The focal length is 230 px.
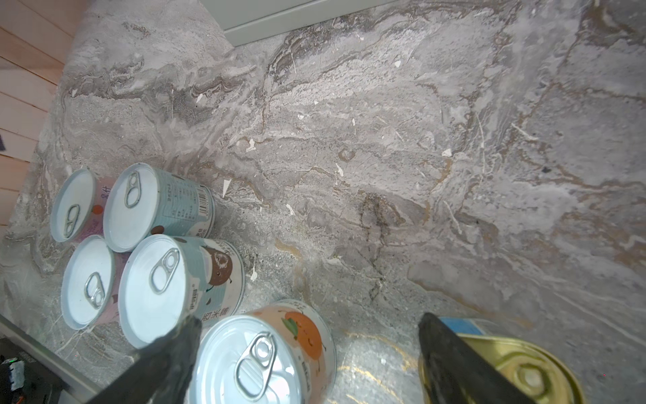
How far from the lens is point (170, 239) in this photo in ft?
0.553

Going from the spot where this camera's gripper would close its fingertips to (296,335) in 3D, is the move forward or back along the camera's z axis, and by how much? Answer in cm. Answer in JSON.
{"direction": "forward", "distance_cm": 3.9}

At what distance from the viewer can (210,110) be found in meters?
0.279

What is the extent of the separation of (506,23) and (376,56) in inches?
3.65

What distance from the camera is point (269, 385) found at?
120 mm

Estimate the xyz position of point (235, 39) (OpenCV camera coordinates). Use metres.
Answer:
(-0.087, -0.180, 0.274)

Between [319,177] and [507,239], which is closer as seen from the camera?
[507,239]

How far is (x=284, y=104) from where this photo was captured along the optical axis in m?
0.235

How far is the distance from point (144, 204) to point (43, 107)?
0.630 metres

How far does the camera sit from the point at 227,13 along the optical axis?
24.3cm

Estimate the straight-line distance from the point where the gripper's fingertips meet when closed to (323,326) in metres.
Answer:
0.082

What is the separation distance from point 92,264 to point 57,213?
100 mm

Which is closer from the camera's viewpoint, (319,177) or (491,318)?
(491,318)

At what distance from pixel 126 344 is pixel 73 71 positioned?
1.854ft

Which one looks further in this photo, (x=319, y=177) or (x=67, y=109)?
(x=67, y=109)

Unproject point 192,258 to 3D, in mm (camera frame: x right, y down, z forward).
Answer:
(-85, 42, 167)

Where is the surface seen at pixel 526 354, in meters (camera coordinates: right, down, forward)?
(0.089, 0.060, 0.092)

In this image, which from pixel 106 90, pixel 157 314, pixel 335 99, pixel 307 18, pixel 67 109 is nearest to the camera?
pixel 157 314

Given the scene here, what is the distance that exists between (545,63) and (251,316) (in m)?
0.245

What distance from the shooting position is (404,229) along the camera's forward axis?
16.5 cm

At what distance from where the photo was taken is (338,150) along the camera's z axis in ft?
0.653

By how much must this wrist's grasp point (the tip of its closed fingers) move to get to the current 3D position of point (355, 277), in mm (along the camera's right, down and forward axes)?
(38, 6, 76)

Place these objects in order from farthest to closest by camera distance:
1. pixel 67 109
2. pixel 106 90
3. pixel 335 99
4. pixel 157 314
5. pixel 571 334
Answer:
pixel 67 109
pixel 106 90
pixel 335 99
pixel 157 314
pixel 571 334

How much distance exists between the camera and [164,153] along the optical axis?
0.298 meters

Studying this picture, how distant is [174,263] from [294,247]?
0.091m

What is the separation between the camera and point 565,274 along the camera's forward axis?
0.417 feet

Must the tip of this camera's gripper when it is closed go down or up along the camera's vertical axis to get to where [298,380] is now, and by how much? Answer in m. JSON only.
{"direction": "down", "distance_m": 0.036}
